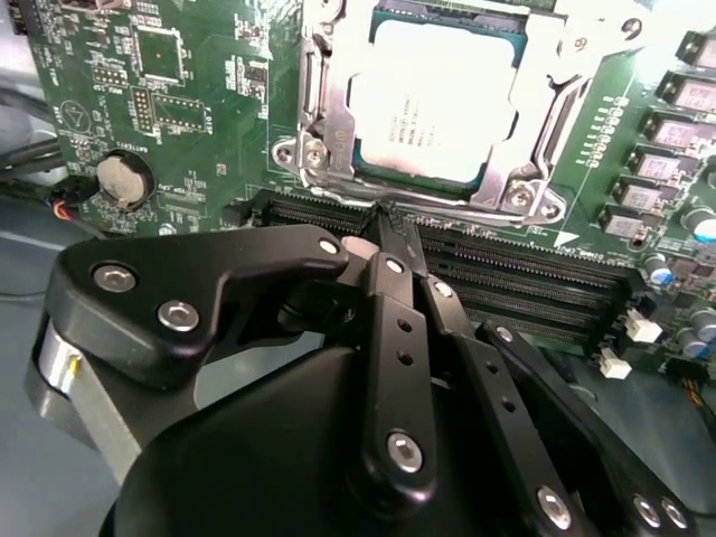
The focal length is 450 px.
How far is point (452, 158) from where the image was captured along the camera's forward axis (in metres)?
0.140

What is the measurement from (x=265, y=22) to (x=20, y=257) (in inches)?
6.10

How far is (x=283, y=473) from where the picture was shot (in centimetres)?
6.2

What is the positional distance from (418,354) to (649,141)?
0.098m

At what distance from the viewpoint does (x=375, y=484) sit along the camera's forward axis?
60 millimetres

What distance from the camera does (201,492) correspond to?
0.054 meters

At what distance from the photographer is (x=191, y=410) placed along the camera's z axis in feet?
0.235

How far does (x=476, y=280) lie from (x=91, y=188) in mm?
162

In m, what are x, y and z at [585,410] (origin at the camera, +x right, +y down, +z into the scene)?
(0.055, 0.035, 0.105)

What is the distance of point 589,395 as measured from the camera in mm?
172

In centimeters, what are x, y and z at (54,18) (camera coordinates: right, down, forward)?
(-10.3, -8.4, 14.9)

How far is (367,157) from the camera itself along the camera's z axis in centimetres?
14.6

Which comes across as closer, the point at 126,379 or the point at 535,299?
the point at 126,379

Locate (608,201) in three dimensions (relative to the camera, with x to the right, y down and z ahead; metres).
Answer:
(0.083, -0.021, 0.146)

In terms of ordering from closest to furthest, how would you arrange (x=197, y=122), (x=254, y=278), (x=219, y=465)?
(x=219, y=465)
(x=254, y=278)
(x=197, y=122)

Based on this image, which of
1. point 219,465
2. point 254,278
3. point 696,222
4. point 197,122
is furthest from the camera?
point 197,122

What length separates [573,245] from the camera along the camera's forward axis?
0.158 meters

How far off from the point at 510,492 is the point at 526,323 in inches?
4.73

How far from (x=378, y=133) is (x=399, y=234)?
1.31 inches

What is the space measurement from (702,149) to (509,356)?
8.7cm

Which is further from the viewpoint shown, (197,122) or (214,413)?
(197,122)

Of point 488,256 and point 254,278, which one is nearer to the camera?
point 254,278

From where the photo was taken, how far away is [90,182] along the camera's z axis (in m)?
0.183
